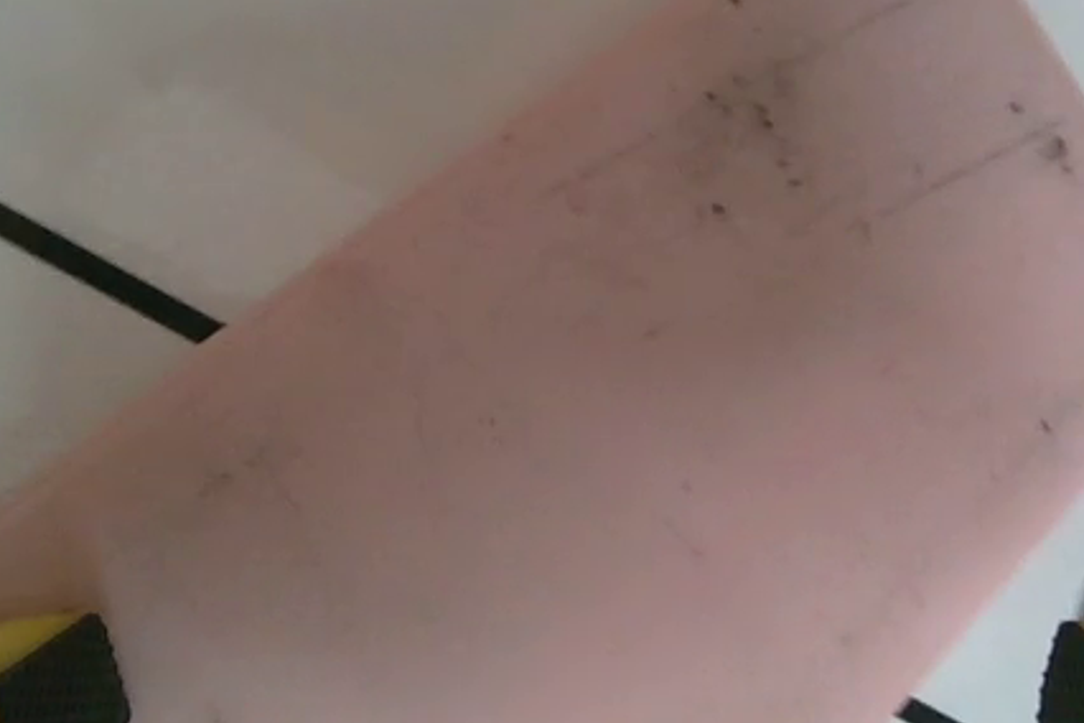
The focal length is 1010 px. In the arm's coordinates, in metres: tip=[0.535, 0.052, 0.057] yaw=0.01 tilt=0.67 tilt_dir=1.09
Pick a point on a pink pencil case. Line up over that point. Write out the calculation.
Pink pencil case: pixel (619, 449)
Where the gripper would land: (518, 628)
Gap right in the picture ≈ 0.011 m
Gap up in the picture ≈ 0.020 m
Picture right, in the arm's axes = (cos(yaw), sin(yaw)) = (cos(0.01), sin(0.01)) = (1.000, 0.010)
Picture up, in the arm's axes = (-sin(yaw), cos(yaw)) = (-0.010, 1.000)
Move = gap right · picture right + gap up · picture up = 0.011 · (1.000, 0.010) + 0.020 · (-0.010, 1.000) = (0.011, 0.020) m
New position = tip + move = (0.535, 0.052) + (0.011, 0.020) = (0.546, 0.072) m
Length of the move = √(0.011² + 0.020²) = 0.023 m
Lined up already (within 0.02 m)? 0.023 ≥ 0.02, so no
